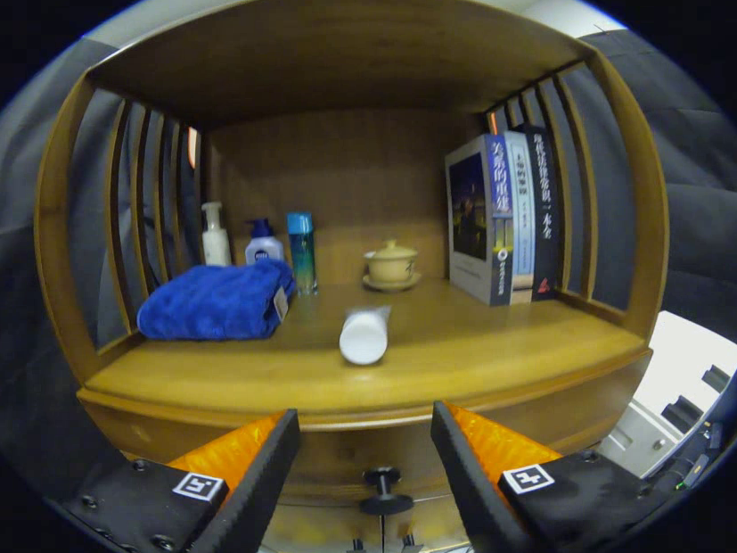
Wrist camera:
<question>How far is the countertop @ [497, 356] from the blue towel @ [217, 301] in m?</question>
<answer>approx. 0.305 m</answer>
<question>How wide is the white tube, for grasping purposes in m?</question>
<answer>approx. 0.041 m</answer>
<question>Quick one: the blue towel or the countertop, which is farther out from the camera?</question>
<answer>the blue towel</answer>
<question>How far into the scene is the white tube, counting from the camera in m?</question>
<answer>approx. 0.246 m</answer>
